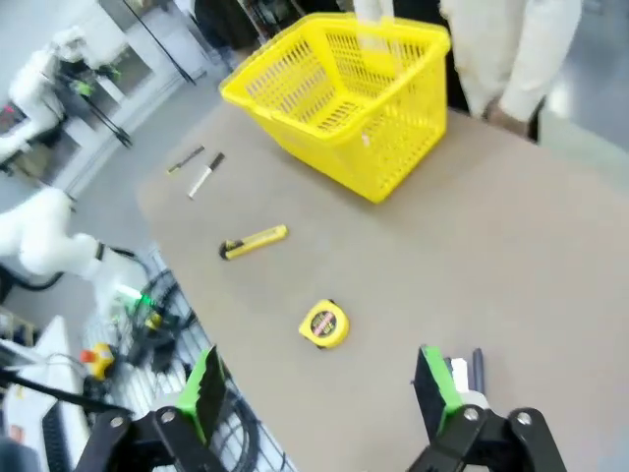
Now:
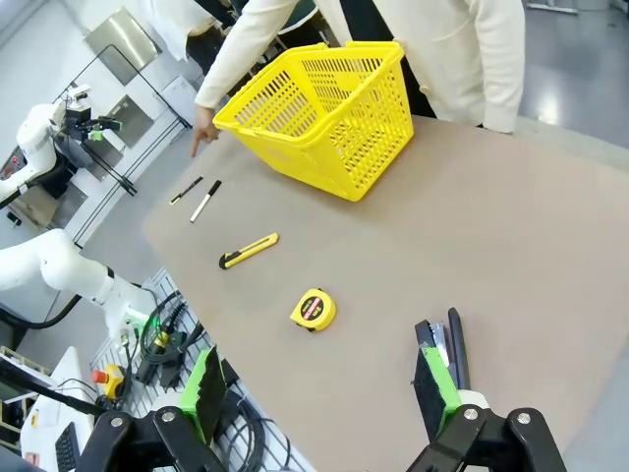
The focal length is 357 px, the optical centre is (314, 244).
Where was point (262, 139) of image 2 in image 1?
[281, 125]
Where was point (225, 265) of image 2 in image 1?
[226, 254]
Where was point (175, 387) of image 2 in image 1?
[167, 374]
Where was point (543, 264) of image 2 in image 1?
[574, 305]
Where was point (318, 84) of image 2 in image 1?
[342, 60]
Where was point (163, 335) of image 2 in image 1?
[156, 317]
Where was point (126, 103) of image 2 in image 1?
[127, 54]
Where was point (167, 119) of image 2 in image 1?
[167, 70]
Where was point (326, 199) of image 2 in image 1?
[343, 193]
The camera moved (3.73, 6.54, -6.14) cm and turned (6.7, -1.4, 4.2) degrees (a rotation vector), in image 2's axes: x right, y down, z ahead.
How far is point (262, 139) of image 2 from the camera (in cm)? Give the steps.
Match in image 1: (281, 125)
Lens distortion: small
Corrected for the turn = (281, 125) rotated by (-6.7, 1.4, -4.2) degrees = (284, 172)
Disparity in y = 172 − 139 = 33 px
Pixels from centre = 172 − 244 = -72 px
Depth = (focal length × move down − pixels from centre × move ahead) ÷ disparity = (357 × 6.54 − (-72) × (-6.14)) ÷ 33 = (2334.78 − 442.08) ÷ 33 = 1892.7 ÷ 33 = 57.4 cm
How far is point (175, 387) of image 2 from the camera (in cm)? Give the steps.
Match in image 1: (167, 374)
Lens distortion: too large to triangulate
Depth by eye ≈ 79.5 cm
